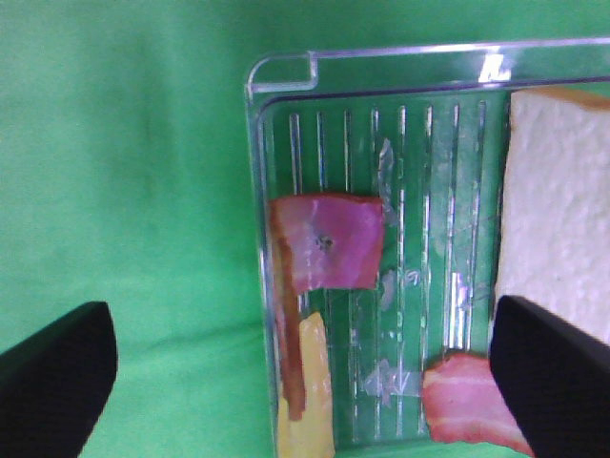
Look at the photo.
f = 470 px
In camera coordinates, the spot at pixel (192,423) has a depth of 224 mm.
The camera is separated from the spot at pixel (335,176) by 195 mm.
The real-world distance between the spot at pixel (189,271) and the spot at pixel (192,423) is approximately 77 mm.
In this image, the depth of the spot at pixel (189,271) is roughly 202 mm.
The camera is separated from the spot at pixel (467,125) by 196 mm.
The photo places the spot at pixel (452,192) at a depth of 203 mm.
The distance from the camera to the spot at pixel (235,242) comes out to 201 mm.
